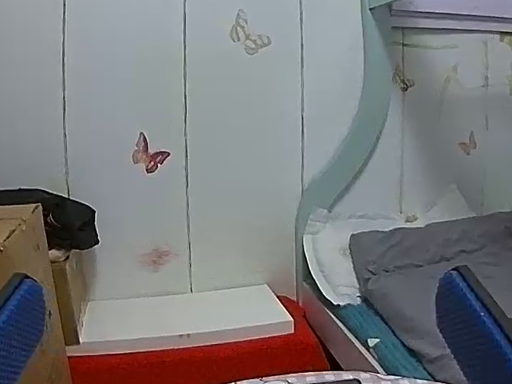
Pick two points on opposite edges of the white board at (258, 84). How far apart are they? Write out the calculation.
Physical size ≈ 37.7 cm
Edge pixels: (187, 84), (300, 84)
Apparent size = 300 - 187 = 113 px
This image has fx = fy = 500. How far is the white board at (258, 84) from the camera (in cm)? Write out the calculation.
Depth = focal length · physical size / apparent size = 500 · 37.7 / 113 = 166.8 cm
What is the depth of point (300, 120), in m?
1.66
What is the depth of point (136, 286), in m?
1.59
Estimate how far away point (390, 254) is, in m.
1.41
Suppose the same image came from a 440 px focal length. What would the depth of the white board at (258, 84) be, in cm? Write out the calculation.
Depth = focal length · physical size / apparent size = 440 · 37.7 / 113 = 146.8 cm
